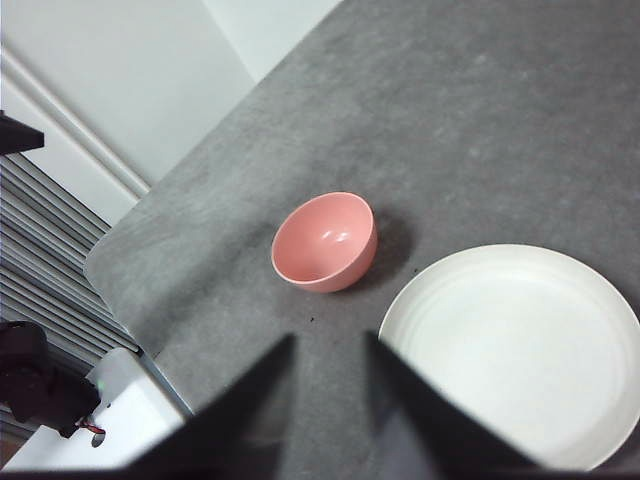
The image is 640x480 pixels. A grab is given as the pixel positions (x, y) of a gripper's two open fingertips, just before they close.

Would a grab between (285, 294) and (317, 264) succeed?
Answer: Yes

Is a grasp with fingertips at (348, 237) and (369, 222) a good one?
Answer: No

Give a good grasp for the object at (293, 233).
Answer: [[335, 247], [382, 212]]

